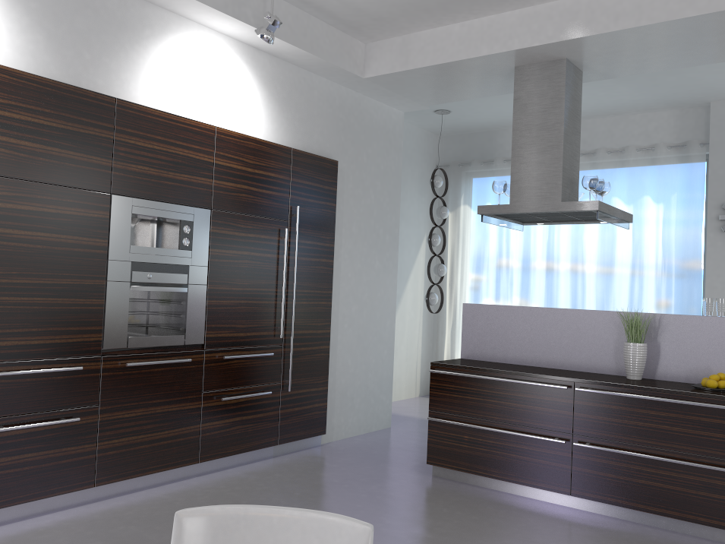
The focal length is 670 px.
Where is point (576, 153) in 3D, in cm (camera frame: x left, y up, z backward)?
(-170, 94, -531)

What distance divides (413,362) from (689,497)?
492 cm

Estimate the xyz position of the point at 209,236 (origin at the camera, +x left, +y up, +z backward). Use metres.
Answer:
(1.09, 0.25, -4.80)

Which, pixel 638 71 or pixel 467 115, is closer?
pixel 638 71

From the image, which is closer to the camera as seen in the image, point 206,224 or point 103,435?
point 103,435

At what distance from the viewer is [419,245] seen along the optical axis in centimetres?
878

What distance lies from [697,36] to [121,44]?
3.82 meters

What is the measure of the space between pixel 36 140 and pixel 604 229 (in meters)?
6.04

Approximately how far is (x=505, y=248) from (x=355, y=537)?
279 inches

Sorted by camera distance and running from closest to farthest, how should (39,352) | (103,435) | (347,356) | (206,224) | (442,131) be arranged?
(39,352) < (103,435) < (206,224) < (347,356) < (442,131)

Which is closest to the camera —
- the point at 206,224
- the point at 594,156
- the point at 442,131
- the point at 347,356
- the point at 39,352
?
the point at 39,352

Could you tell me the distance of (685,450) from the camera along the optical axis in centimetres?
399

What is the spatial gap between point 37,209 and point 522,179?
3431 mm

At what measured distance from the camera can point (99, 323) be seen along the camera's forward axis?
413cm

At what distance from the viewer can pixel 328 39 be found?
5433mm

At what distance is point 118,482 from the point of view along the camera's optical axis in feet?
14.1

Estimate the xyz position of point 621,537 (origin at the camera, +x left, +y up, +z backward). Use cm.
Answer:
(-151, -155, -392)

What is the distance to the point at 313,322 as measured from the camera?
5.72m

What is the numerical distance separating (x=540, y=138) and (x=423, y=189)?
3694 mm

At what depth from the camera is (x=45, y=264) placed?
12.6 ft

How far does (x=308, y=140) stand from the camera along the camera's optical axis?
5.71 m

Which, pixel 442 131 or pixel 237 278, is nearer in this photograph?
pixel 237 278

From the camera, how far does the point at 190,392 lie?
185 inches
